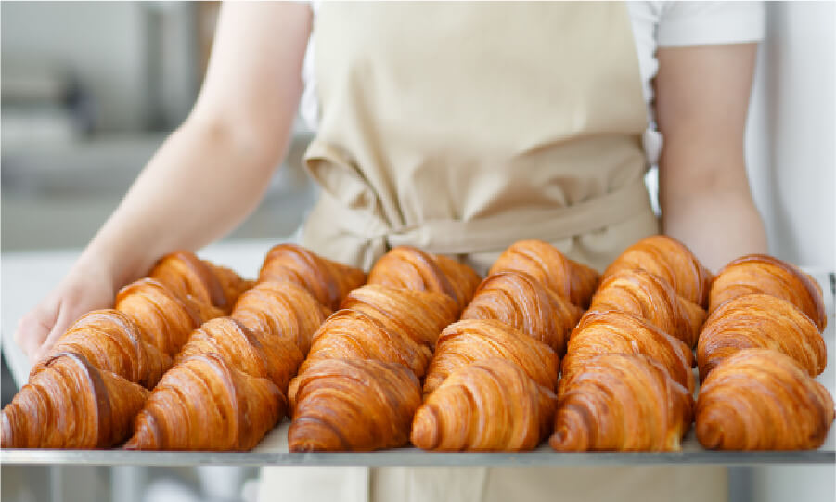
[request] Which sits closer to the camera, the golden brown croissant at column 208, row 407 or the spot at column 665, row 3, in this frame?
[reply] golden brown croissant at column 208, row 407
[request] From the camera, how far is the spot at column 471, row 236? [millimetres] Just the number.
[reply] 1205
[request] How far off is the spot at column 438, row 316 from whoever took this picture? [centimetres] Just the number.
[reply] 97.3
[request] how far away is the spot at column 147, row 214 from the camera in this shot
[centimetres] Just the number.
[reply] 113.6
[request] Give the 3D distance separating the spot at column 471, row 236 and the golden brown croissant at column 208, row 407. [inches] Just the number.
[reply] 17.2
